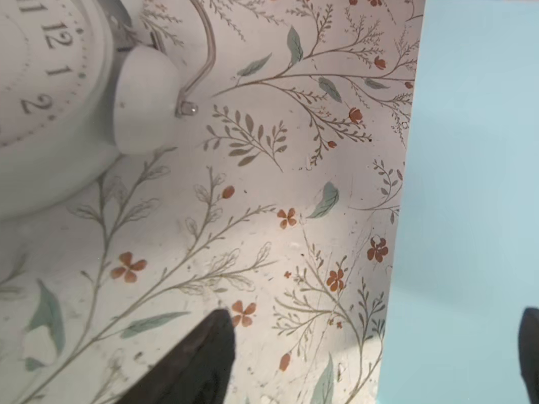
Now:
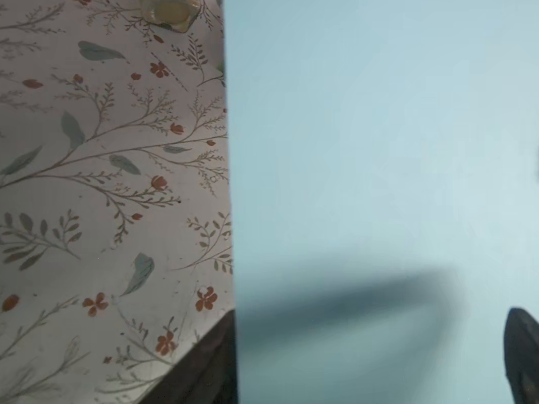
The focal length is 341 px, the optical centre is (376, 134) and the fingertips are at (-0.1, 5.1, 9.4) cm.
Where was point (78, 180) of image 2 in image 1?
[291, 95]
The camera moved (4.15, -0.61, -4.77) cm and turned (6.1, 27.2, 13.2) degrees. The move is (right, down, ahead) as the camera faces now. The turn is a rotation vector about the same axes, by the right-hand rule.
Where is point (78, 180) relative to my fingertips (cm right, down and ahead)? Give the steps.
In image 1: (291, 95)
Lens distortion: small
With the camera's turn undone = (291, 95) rotated by (-6.1, -27.2, -13.2) degrees = (75, 175)
Parallax in y = 175 - 180 = -5 px, too small to triangulate
Depth ≈ 23.7 cm
Right of the camera ≈ -20.8 cm
Down from the camera ≈ 3.0 cm
From the fingertips = (right, down, depth) - fingertips = (-20.8, 3.0, 23.7) - (-0.1, 5.1, 9.4) = (-20.7, -2.1, 14.3) cm
Between the fingers? no
